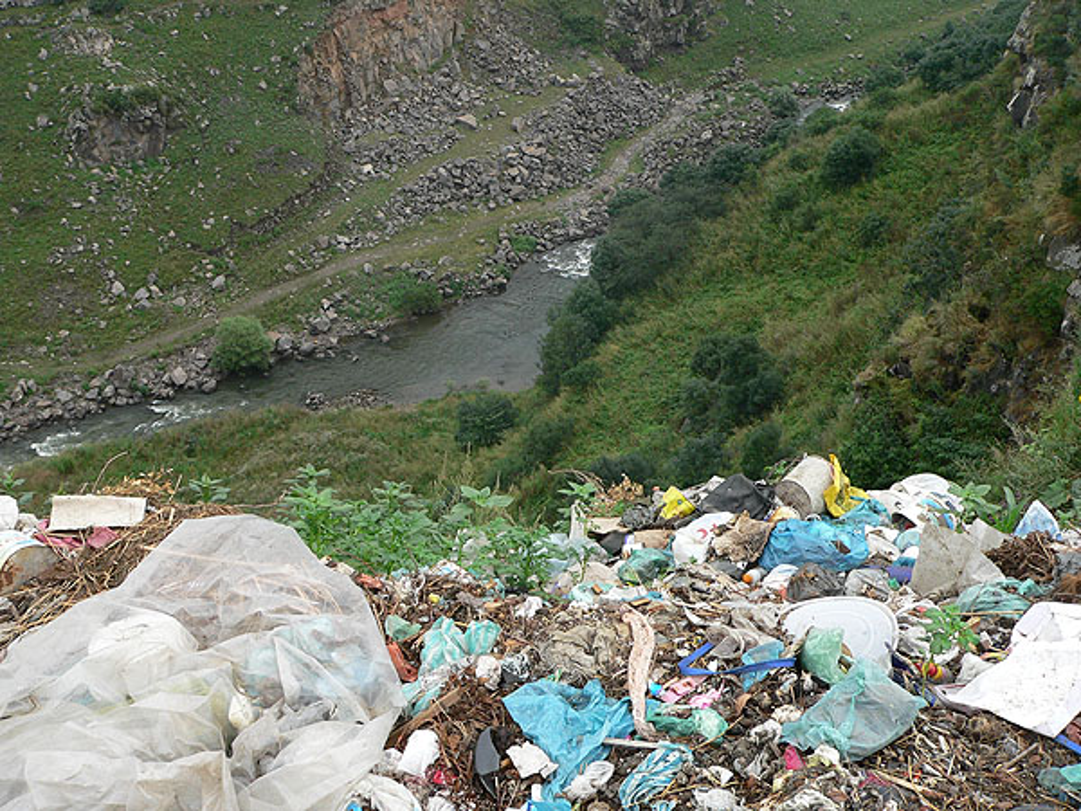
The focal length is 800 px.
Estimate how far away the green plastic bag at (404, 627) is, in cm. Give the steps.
Edges: (384, 628), (421, 628)
Physical size ~ 17.1 cm
Apparent size = 421 - 384 = 37 px
Depth = focal length * physical size / apparent size = 800 * 17.1 / 37 = 369.7 cm
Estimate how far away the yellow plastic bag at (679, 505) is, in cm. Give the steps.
Edges: (661, 507), (695, 507)
Physical size ~ 27.4 cm
Apparent size = 695 - 661 = 34 px
Depth = focal length * physical size / apparent size = 800 * 27.4 / 34 = 644.7 cm
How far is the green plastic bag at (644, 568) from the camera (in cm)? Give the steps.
Edges: (616, 572), (672, 559)
Physical size ~ 37.4 cm
Apparent size = sqrt((672 - 616)**2 + (572 - 559)**2) = 57 px
Depth = focal length * physical size / apparent size = 800 * 37.4 / 57 = 524.9 cm
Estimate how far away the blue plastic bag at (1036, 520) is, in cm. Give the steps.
Edges: (1012, 533), (1061, 533)
Physical size ~ 30.1 cm
Apparent size = 1061 - 1012 = 49 px
Depth = focal length * physical size / apparent size = 800 * 30.1 / 49 = 491.4 cm
